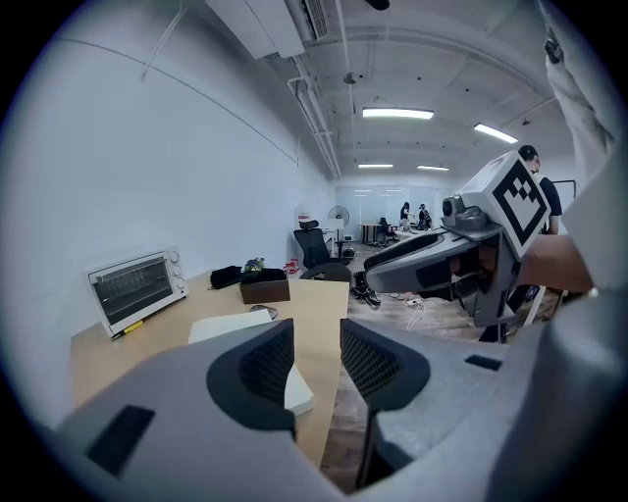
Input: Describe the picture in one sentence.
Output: A wide fisheye view from a robot gripper shows a wooden table with a white toaster oven and a dark box on it, another gripper bearing a black-and-white marker, and people in the background of a white-walled workspace.
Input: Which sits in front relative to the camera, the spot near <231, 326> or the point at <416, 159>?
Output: the spot near <231, 326>
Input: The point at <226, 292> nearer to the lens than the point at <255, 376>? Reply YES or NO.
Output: NO
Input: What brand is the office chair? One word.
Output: Unknown
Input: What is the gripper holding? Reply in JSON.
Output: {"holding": null}
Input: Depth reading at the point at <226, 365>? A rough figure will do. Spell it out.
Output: five centimetres
